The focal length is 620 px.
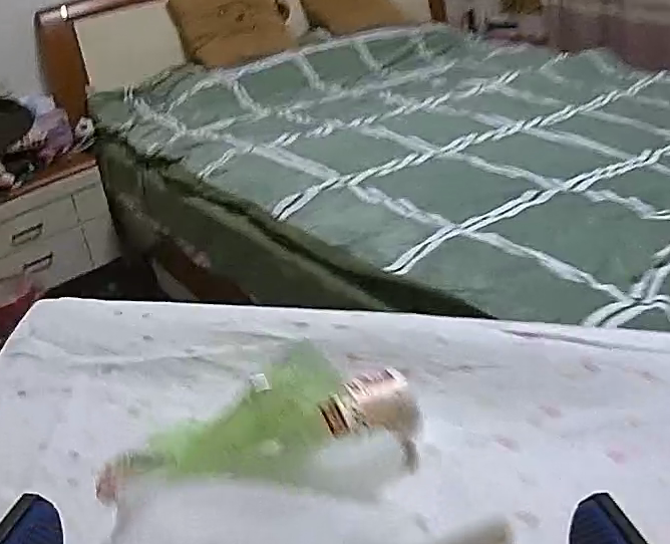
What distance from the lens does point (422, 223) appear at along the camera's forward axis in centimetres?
105.5

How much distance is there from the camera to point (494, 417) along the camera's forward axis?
1.281 ft

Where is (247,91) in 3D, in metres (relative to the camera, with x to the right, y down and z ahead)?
(-0.288, -0.605, 1.990)

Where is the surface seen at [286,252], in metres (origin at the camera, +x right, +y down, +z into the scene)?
(-0.090, -0.037, 1.146)

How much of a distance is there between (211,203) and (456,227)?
2.005ft

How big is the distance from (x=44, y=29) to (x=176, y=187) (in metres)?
1.014

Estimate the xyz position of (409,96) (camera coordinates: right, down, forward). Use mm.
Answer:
(232, -544, 1853)

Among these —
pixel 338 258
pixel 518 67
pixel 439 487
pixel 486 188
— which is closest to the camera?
pixel 439 487

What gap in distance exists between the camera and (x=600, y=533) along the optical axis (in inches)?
3.77

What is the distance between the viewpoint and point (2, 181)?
1737 millimetres

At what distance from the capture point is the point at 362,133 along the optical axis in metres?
1.541

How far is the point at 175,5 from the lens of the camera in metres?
2.168

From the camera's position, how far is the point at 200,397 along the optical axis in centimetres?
43.9

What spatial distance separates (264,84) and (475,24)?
1.749 metres

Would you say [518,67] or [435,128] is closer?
[435,128]

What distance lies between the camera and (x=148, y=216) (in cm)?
171.5

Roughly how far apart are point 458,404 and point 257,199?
0.925 metres

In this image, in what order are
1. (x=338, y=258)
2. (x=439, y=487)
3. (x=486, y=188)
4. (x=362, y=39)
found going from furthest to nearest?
(x=362, y=39) > (x=486, y=188) > (x=338, y=258) > (x=439, y=487)

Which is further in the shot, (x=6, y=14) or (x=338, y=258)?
(x=6, y=14)

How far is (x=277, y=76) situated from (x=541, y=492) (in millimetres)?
1939

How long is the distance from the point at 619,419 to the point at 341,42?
84.90 inches

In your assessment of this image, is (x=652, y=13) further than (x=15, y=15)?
Yes

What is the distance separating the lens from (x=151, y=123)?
1841 millimetres
